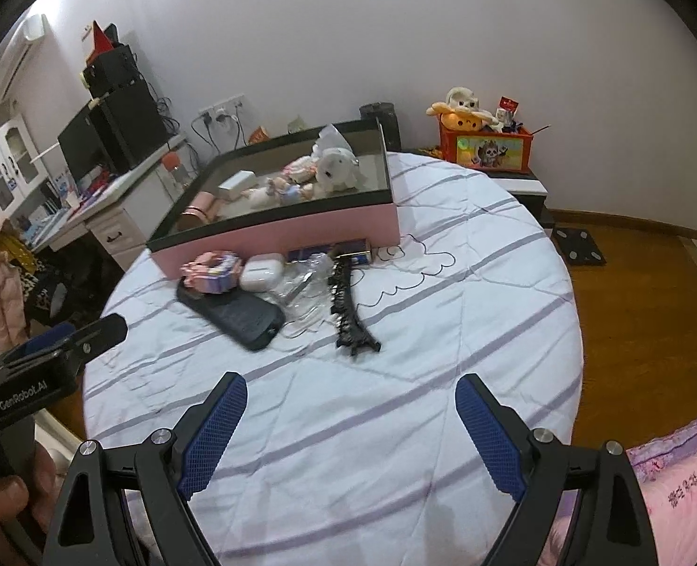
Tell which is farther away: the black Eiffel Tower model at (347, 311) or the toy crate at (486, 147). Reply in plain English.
The toy crate is the more distant one.
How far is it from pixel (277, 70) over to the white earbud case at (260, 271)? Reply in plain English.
That's roughly 109.3 centimeters.
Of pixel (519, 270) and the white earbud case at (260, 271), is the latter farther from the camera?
yes
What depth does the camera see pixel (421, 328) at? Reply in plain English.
I'd say 20.4 centimeters.
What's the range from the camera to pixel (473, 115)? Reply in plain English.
Around 75.3 centimeters.
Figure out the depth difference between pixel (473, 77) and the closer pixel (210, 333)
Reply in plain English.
60.1 centimeters behind.
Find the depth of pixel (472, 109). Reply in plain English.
About 75.7 centimeters.
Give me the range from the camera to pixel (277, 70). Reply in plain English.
Close to 91.2 centimeters.
